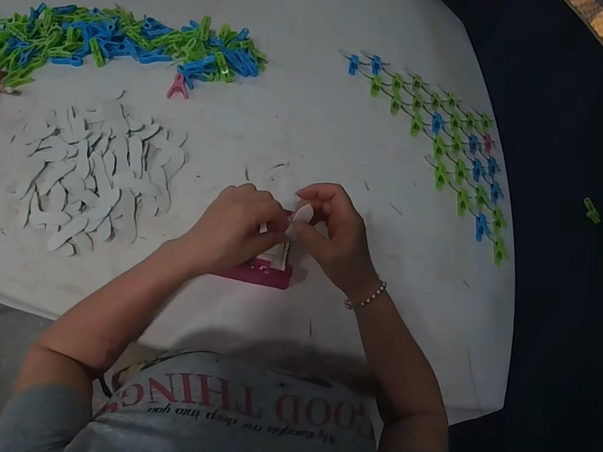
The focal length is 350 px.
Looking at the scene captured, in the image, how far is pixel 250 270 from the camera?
40.9 cm

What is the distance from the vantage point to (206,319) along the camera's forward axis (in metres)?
0.401

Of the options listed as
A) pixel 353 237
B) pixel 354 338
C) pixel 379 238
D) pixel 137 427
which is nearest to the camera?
pixel 137 427

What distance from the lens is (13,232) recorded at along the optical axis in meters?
0.352

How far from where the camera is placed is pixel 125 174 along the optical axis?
41.8cm

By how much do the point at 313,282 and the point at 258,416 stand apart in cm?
24.2

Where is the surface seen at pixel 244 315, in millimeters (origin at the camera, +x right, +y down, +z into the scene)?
(-68, 110, 419)

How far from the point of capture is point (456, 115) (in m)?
0.671

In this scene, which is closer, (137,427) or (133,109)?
(137,427)

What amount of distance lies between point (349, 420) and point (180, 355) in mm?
164

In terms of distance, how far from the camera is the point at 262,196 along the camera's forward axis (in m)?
0.380

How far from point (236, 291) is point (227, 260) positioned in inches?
3.22

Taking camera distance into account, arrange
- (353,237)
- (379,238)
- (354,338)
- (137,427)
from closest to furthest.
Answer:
(137,427), (353,237), (354,338), (379,238)

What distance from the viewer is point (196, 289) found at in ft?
1.335

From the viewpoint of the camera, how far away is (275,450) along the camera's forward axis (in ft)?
0.725

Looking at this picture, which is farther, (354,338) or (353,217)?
(354,338)

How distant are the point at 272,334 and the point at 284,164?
0.795 ft

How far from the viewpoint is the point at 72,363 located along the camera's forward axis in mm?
274

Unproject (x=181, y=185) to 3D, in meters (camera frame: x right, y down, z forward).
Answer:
(-0.159, -0.057, 0.451)

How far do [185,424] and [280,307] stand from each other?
23.9 centimetres

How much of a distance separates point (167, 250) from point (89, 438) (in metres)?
0.208

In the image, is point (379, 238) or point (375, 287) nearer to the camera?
point (375, 287)

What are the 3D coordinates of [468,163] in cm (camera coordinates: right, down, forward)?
(34.0, -12.6, 63.9)
